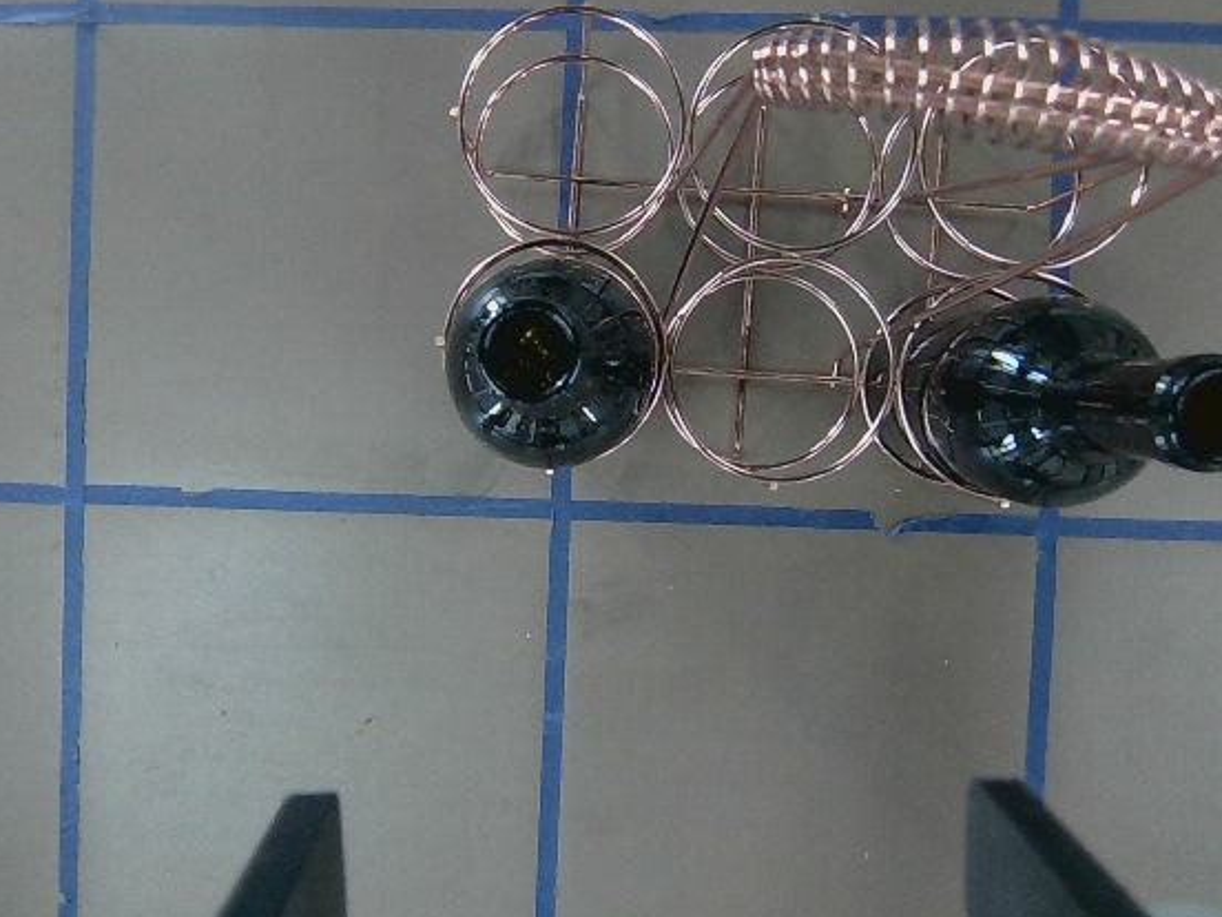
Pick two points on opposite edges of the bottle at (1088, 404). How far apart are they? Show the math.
True span ≈ 6.5 cm
Edges: (1088, 302), (1088, 501)
Span in pixels = 501 - 302 = 199 px
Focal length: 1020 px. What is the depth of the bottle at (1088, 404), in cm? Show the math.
Depth = focal length × true span / span in pixels = 1020 × 6.5 / 199 = 33.3 cm
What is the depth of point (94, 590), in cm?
51.7
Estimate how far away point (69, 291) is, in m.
0.511
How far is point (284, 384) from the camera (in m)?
0.510
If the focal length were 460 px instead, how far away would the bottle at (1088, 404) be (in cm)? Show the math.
Depth = focal length × true span / span in pixels = 460 × 6.5 / 199 = 15.0 cm
